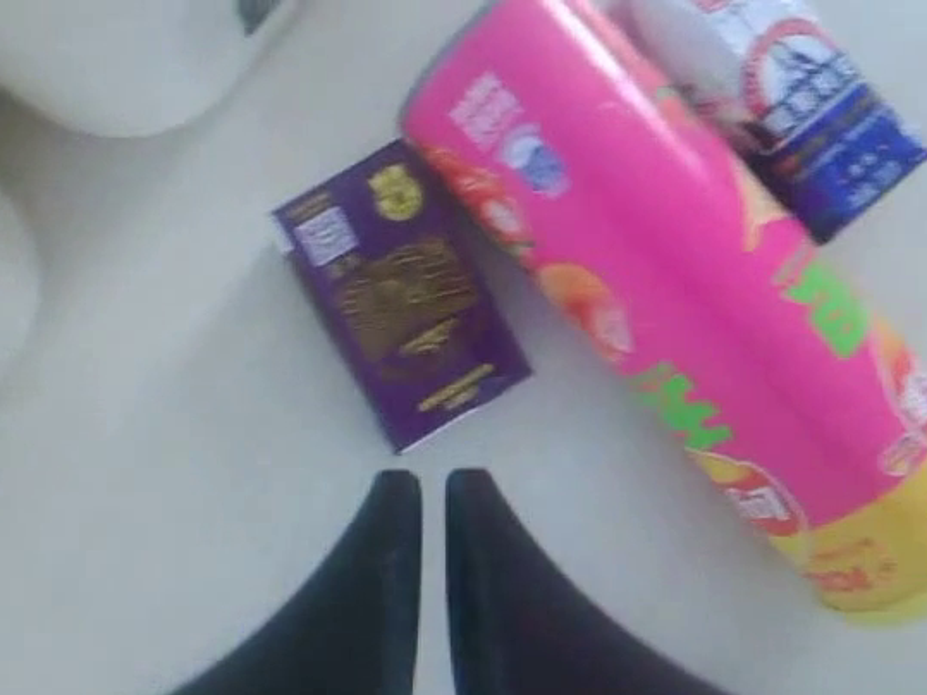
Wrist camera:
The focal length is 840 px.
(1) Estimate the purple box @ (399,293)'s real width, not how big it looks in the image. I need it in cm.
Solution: 4.9
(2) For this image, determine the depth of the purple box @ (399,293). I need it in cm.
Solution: 26.1
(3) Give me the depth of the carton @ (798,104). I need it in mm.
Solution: 251
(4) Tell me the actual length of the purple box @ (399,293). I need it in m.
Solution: 0.083
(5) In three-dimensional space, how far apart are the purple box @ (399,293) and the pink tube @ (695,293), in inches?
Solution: 3.4
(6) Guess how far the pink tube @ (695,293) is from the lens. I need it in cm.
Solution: 23.3
